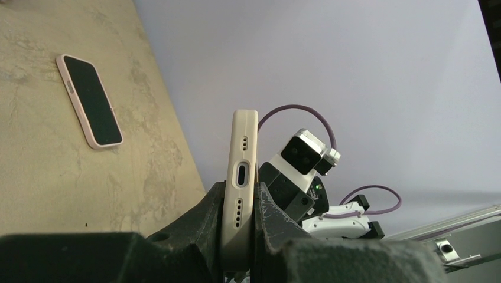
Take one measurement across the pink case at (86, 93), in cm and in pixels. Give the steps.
True size ≈ 15.2 cm
Opposite edges: (72, 56), (108, 147)
Apparent size = √((108 - 72)² + (147 - 56)²) = 98 px
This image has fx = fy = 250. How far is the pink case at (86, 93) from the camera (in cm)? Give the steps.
Depth = focal length · true size / apparent size = 250 · 15.2 / 98 = 38.8 cm
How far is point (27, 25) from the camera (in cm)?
34.6
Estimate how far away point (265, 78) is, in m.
0.78
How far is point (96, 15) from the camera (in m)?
0.52
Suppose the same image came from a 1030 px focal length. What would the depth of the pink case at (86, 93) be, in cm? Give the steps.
Depth = focal length · true size / apparent size = 1030 · 15.2 / 98 = 159.8 cm
